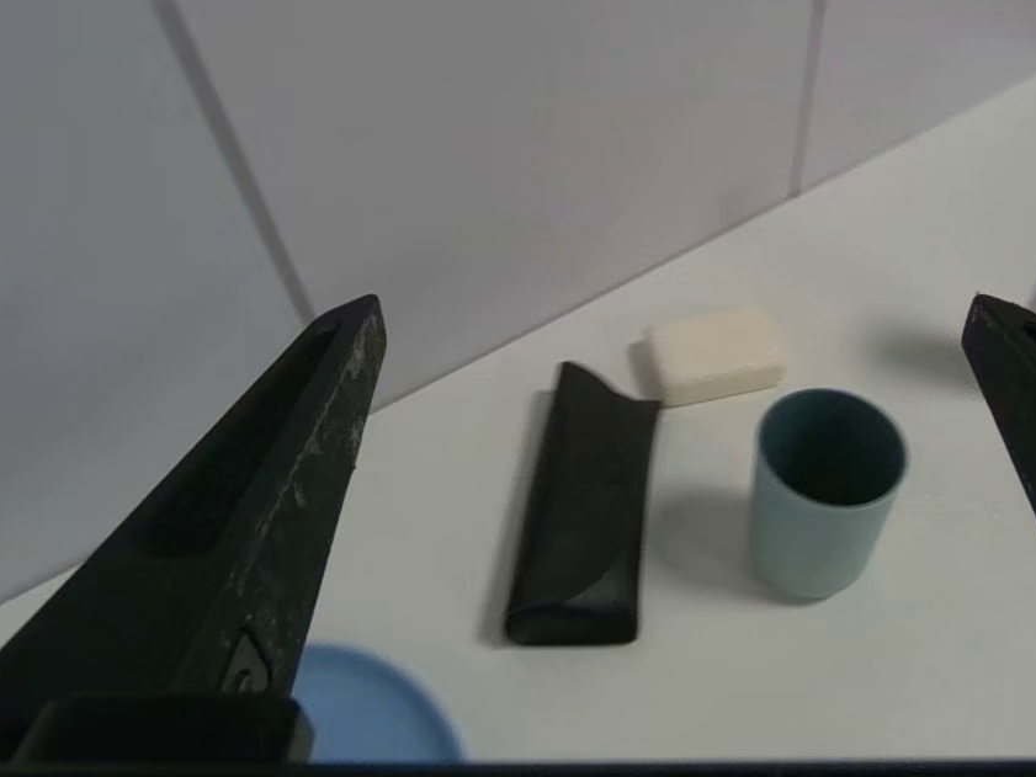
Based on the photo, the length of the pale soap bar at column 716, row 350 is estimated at 9 centimetres.
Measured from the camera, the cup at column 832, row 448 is 41 centimetres away.
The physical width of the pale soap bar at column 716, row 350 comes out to 6 centimetres.
